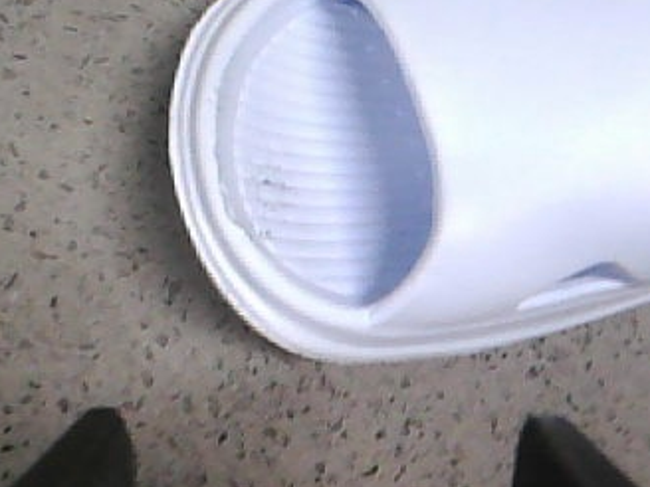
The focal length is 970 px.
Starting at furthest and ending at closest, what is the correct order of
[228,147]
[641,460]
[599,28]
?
[641,460] > [599,28] > [228,147]

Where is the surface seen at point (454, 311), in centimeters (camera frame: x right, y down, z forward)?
(2.7, 1.4, 20.2)

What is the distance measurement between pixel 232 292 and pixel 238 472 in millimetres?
41

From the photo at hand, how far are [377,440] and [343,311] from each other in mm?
41

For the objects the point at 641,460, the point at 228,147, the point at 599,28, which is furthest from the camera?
the point at 641,460

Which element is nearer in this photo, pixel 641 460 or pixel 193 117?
pixel 193 117

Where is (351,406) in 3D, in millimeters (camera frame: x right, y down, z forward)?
(6, 37, 220)

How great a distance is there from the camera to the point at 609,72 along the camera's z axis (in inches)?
8.09

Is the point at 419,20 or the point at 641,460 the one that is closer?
the point at 419,20

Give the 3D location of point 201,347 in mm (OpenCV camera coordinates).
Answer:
(-26, 22, 209)

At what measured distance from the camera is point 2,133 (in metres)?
0.205

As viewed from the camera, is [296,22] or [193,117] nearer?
[193,117]

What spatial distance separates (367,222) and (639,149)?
0.194 ft

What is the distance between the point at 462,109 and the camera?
0.196 meters

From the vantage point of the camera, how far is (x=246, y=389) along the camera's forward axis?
211mm

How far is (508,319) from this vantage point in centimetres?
21.7

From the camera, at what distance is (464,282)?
0.197 metres

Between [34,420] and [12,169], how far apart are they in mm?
52

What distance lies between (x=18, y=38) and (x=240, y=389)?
0.296 feet

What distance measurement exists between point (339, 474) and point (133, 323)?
0.181ft

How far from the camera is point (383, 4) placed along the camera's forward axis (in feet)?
0.683

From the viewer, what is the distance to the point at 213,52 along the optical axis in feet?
0.648

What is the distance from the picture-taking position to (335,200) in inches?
7.94
